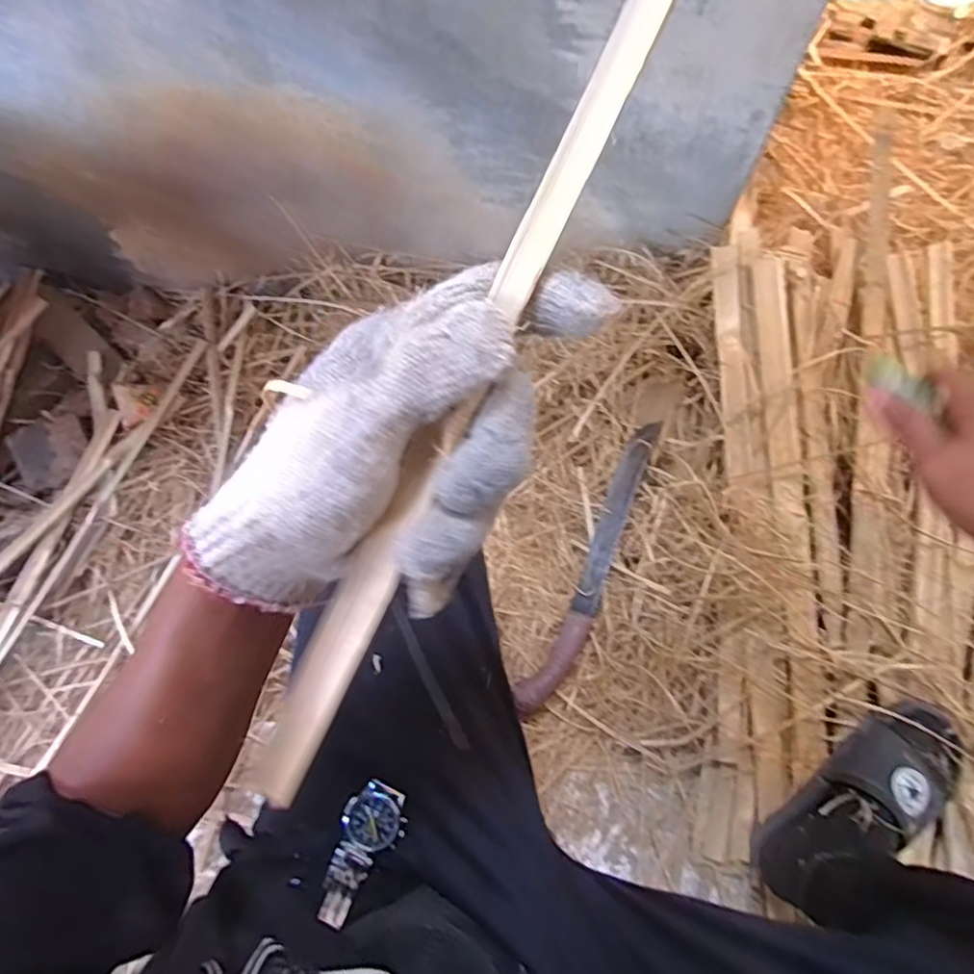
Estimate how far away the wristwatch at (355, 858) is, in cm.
42.5
